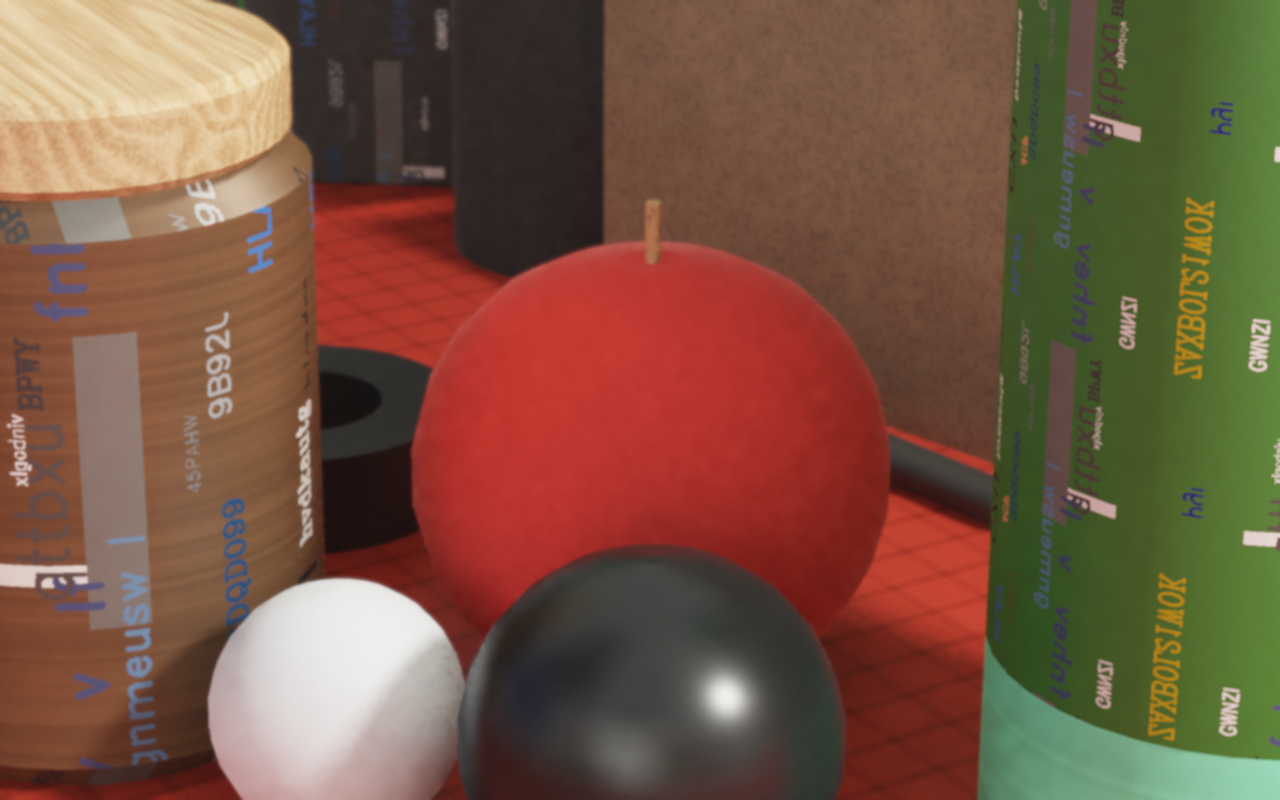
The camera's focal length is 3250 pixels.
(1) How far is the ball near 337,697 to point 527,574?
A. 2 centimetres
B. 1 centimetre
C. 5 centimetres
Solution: C.
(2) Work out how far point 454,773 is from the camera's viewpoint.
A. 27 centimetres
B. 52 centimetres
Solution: B.
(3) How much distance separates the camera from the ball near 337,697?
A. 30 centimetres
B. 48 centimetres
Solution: B.
